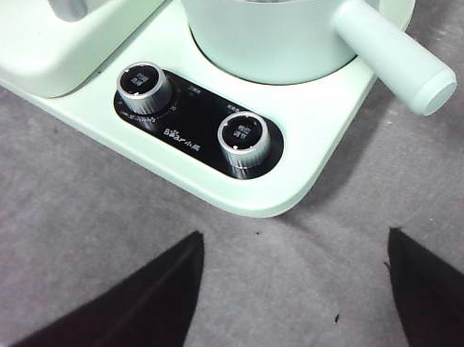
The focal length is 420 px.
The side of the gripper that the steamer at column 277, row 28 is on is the left.
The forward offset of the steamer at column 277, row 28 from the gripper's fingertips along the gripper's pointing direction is 0.16 metres.
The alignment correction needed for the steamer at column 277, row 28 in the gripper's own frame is 0.01 metres left and 0.04 metres up.
